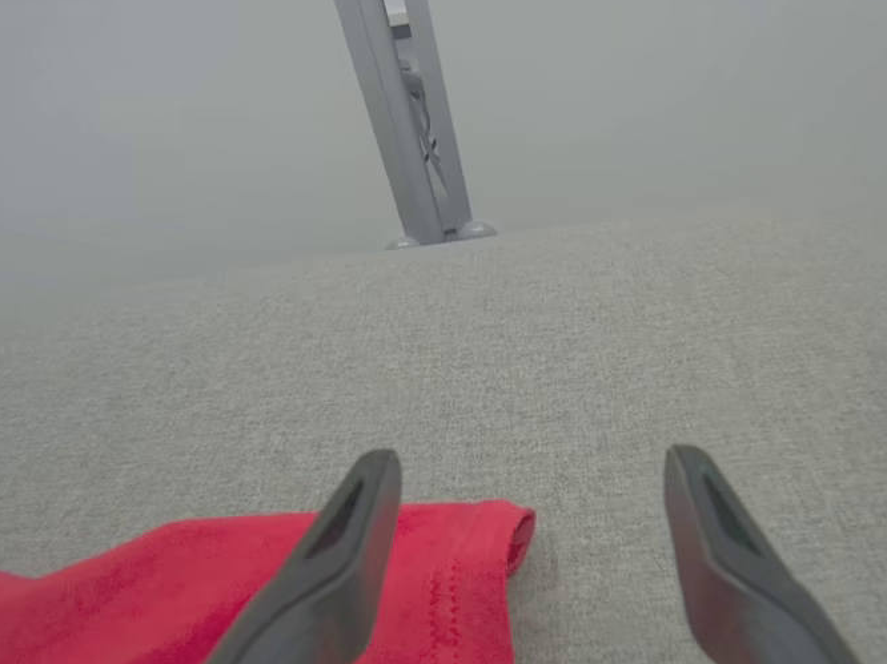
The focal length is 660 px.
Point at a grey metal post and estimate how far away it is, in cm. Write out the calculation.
Location: (385, 63)
Edges: (352, 66), (436, 45)
Size in the image = √((436 - 352)² + (66 - 45)²) = 87 px
Physical size ≈ 7.2 cm
Depth = focal length × physical size / size in the image = 660 × 7.2 / 87 = 54.6 cm
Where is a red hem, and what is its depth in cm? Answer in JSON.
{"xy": [461, 623], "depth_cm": 13.9}
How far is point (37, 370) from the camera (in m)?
0.29
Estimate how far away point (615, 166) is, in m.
0.60
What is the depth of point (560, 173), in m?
0.61
